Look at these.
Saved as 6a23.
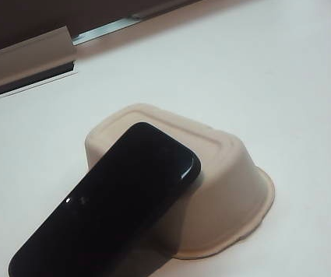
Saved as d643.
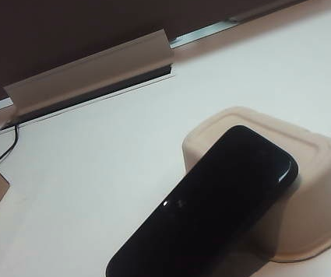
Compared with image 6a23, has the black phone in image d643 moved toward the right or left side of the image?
Right
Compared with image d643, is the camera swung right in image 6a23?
Yes
